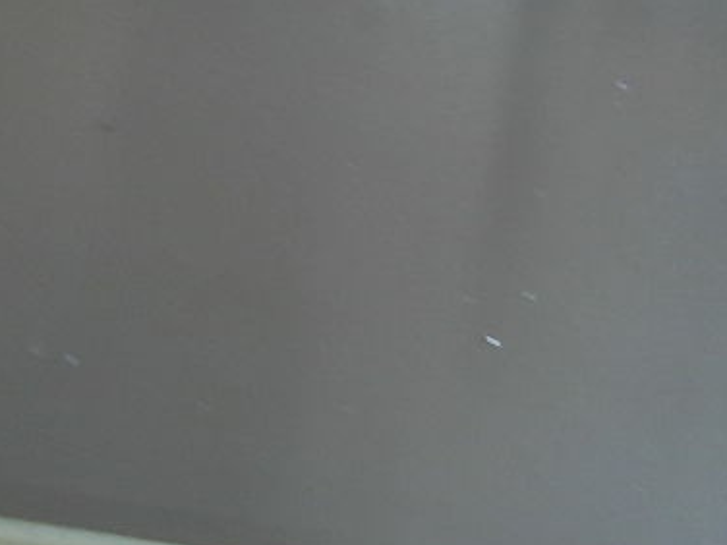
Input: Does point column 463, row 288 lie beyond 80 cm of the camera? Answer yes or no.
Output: No.
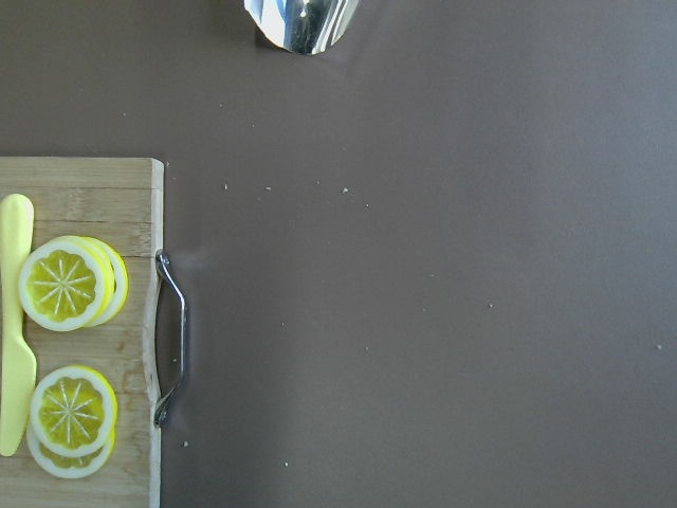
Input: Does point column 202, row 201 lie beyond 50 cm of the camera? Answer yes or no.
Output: No.
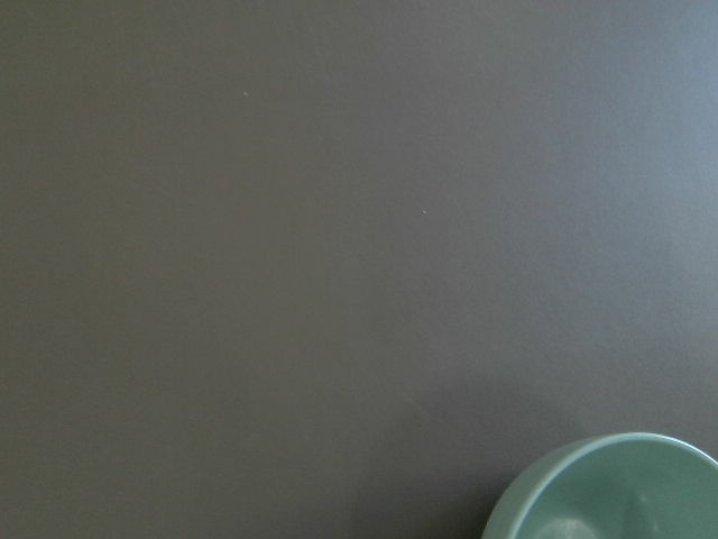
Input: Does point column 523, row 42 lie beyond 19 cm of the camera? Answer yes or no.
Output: Yes.
